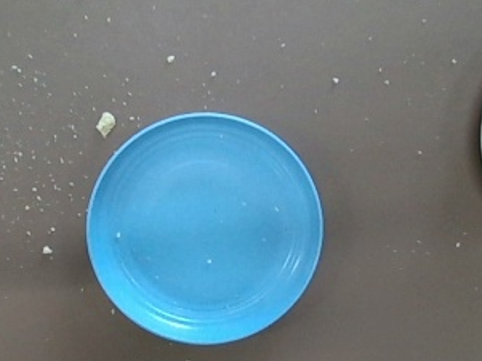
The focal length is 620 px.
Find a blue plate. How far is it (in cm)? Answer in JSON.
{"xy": [204, 210], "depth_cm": 53.5}
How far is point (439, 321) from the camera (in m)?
0.570
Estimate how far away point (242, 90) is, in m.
0.515
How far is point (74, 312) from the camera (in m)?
0.566
